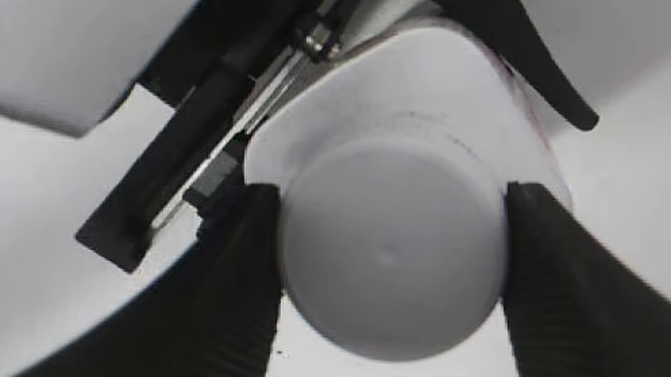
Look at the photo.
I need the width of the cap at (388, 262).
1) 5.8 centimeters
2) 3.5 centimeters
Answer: 2
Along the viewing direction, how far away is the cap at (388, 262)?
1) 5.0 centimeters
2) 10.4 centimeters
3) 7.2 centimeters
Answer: 2
